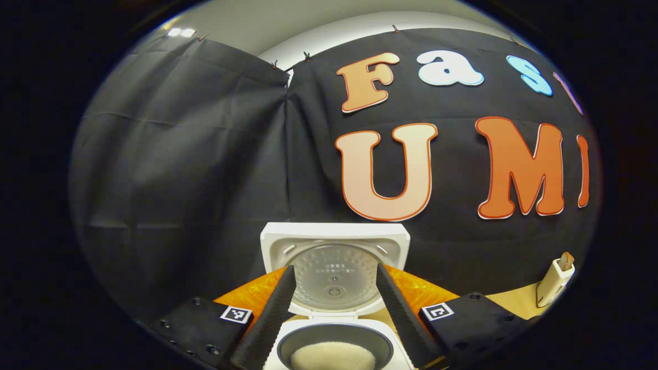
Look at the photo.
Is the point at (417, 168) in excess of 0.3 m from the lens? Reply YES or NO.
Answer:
YES
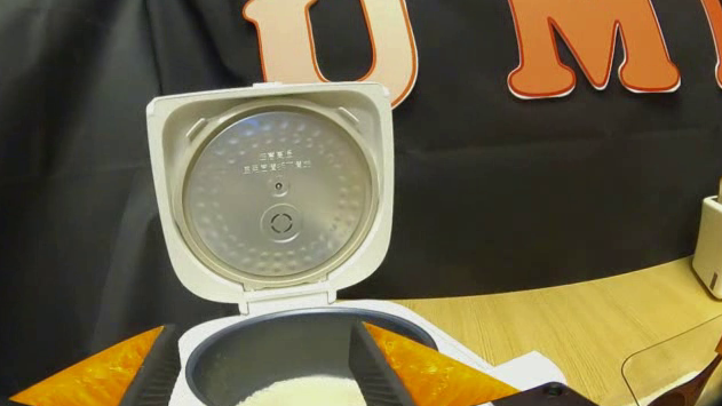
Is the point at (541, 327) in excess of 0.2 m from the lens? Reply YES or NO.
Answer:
YES
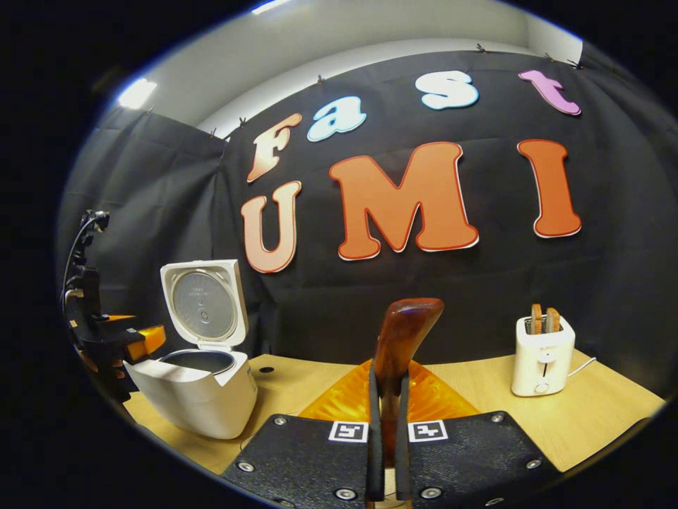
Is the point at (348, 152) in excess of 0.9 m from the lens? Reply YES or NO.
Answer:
NO
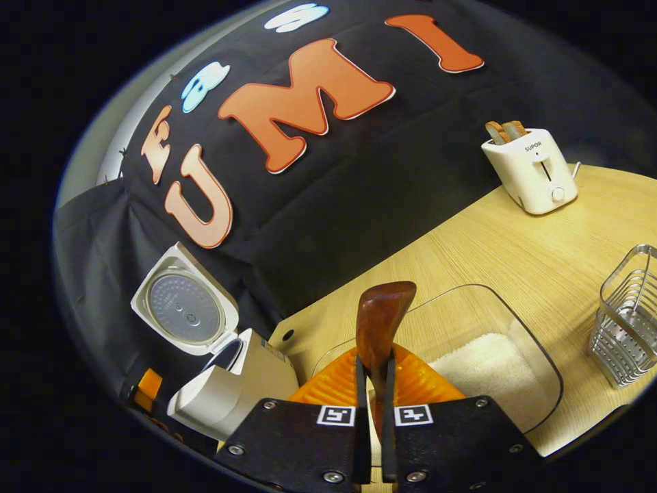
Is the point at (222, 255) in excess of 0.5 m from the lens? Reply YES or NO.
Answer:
YES
